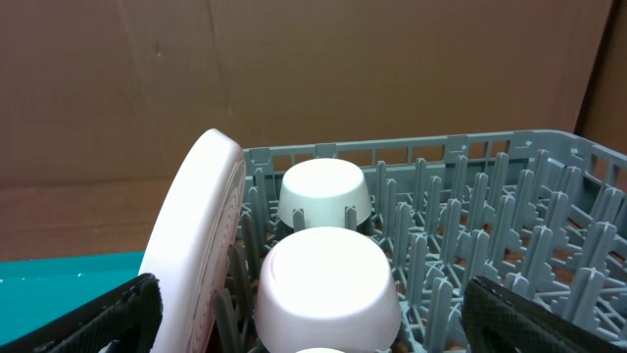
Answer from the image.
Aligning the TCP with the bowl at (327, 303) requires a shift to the right.
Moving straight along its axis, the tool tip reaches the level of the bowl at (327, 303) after 3 inches.
